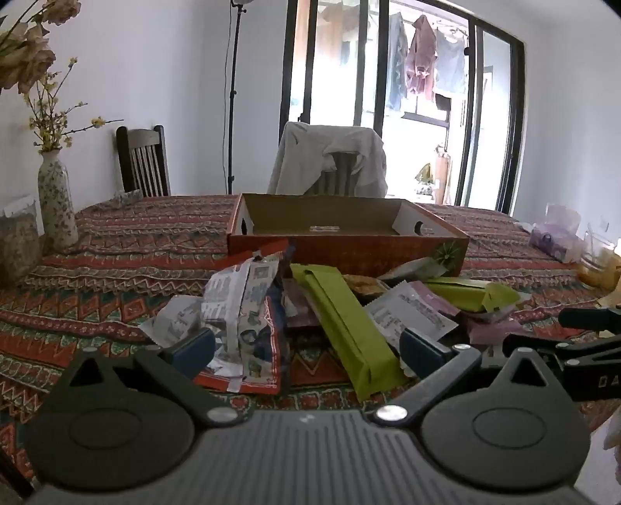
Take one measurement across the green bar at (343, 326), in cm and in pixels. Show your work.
Actual size ≈ 4.1 cm
Edges: (326, 336), (367, 314)
Size in pixels = √((367 − 326)² + (336 − 314)²) = 47 px
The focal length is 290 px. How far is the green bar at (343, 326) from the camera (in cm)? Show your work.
Depth = focal length × actual size / size in pixels = 290 × 4.1 / 47 = 25.3 cm
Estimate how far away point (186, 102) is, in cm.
148.0
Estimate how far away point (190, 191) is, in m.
1.781
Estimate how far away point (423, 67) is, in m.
2.346
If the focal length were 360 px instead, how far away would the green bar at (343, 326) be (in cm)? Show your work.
Depth = focal length × actual size / size in pixels = 360 × 4.1 / 47 = 31.4 cm
